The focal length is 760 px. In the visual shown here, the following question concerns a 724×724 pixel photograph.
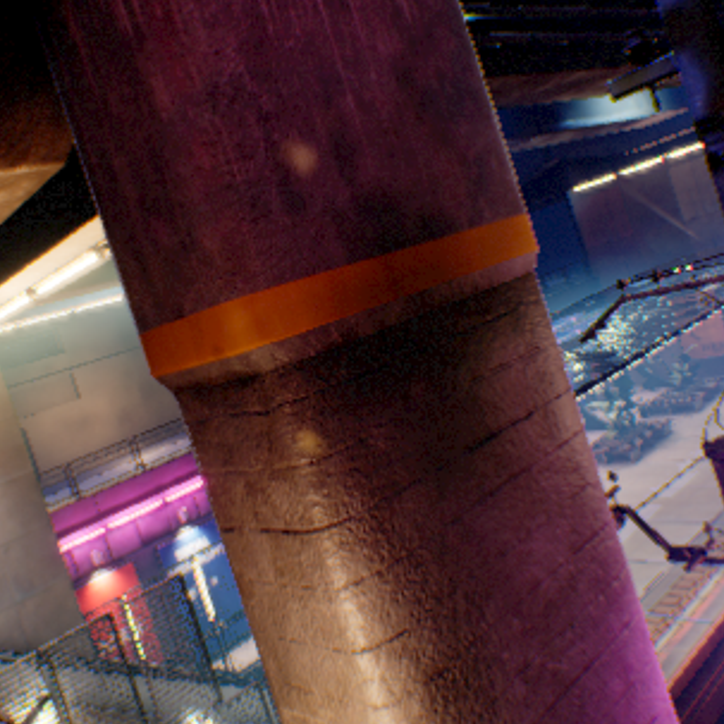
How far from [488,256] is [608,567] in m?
2.76

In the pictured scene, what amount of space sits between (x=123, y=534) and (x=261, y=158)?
23545mm

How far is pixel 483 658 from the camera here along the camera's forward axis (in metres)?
5.41

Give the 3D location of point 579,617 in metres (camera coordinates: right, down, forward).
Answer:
(1.66, 1.96, 6.20)

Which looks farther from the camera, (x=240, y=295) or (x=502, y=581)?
(x=502, y=581)

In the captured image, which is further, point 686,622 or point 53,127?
point 686,622

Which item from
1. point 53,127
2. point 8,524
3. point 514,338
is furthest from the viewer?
point 8,524

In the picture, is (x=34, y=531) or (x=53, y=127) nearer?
(x=53, y=127)

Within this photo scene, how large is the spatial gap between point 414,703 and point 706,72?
393cm

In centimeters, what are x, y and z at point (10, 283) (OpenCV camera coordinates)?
(-452, -102, 943)

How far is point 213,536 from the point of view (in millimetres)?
28017

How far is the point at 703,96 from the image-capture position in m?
3.31

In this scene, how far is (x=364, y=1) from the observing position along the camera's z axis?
5495mm

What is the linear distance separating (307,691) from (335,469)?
171 cm

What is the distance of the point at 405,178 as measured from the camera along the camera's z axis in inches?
217

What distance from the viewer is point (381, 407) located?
510 centimetres

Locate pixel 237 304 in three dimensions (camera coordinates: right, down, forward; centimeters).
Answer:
(-76, -36, 456)

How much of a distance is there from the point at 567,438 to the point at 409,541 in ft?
6.58

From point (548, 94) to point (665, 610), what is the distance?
46.7 ft

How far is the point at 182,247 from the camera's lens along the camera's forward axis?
4686mm

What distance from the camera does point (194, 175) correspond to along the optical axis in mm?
4487

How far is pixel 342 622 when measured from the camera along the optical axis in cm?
487

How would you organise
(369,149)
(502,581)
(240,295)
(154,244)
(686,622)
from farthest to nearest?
(686,622) > (502,581) > (369,149) > (154,244) > (240,295)
